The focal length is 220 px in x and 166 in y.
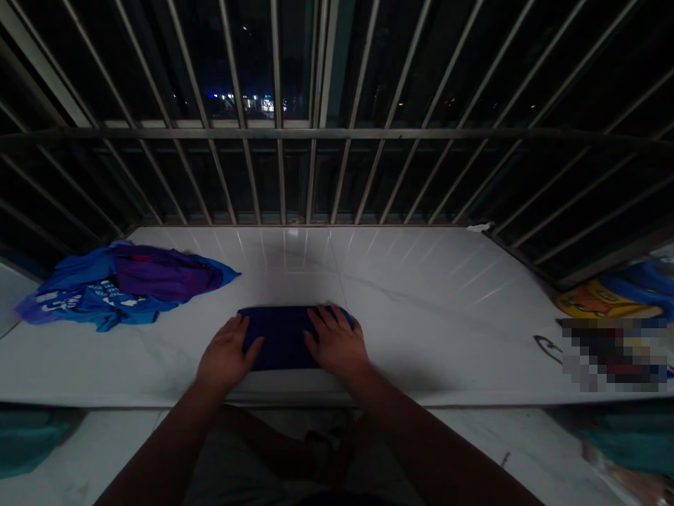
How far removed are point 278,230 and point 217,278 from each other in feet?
1.350

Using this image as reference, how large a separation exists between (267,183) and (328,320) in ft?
2.359

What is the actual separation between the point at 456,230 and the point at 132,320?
1195 millimetres

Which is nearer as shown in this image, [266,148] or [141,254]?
[141,254]

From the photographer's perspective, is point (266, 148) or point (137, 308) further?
point (266, 148)

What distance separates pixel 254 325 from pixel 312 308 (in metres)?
0.150

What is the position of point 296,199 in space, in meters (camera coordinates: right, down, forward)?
(-0.174, -0.296, 0.884)

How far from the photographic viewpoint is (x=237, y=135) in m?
0.548

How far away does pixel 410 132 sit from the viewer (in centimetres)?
64.7

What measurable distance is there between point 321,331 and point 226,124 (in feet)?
2.511

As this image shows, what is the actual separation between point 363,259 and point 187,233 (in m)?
0.837

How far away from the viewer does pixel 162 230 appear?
0.840m

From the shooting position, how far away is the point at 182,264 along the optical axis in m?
0.555

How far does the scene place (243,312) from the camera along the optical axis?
53.0cm

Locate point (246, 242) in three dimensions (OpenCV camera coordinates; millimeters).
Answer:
(-423, -62, 954)

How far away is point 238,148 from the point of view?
664 mm

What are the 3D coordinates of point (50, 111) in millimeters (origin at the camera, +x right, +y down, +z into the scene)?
(-711, -470, 394)

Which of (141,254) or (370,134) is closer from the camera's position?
(141,254)

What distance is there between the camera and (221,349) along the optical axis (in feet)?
1.348

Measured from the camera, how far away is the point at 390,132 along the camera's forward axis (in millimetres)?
634

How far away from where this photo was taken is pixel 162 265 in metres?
0.517
